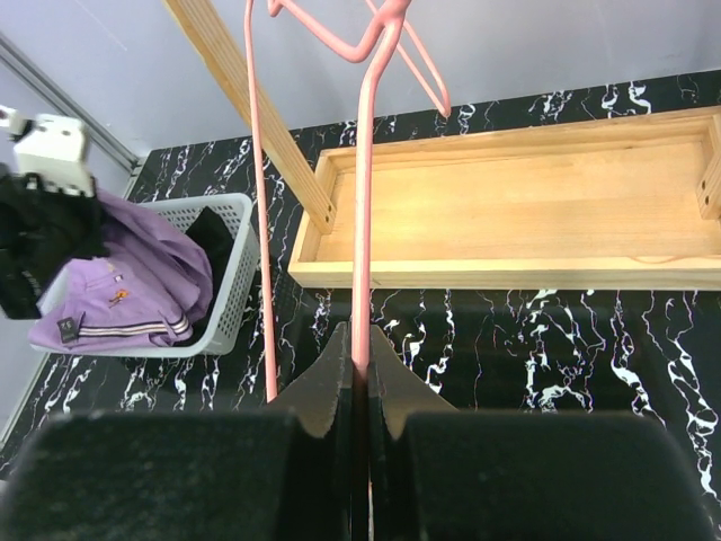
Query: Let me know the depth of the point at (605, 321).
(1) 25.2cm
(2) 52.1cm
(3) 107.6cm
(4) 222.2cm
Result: 2
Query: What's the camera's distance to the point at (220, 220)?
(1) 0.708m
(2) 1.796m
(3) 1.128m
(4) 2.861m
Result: 1
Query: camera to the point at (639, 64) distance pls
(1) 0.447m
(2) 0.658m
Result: 2
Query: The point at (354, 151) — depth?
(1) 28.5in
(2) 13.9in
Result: 1
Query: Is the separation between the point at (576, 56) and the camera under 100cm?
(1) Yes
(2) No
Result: 1
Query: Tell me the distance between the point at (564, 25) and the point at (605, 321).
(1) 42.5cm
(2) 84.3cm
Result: 1
